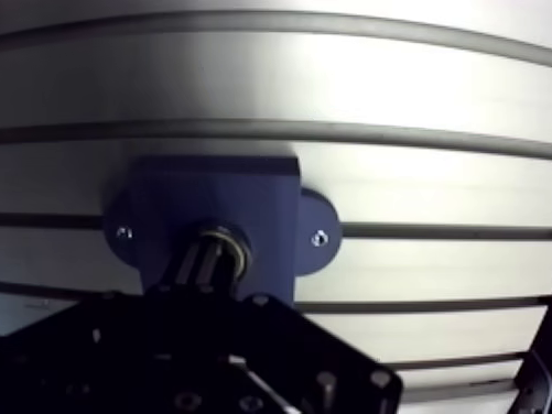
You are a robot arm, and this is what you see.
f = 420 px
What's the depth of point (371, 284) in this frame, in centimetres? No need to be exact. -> 22 centimetres.
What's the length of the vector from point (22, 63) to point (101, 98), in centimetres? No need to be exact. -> 5 centimetres.
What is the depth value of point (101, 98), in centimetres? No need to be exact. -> 18 centimetres.
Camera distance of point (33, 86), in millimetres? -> 178 millimetres.
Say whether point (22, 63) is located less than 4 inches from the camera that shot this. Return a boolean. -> False
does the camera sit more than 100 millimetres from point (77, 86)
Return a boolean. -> True
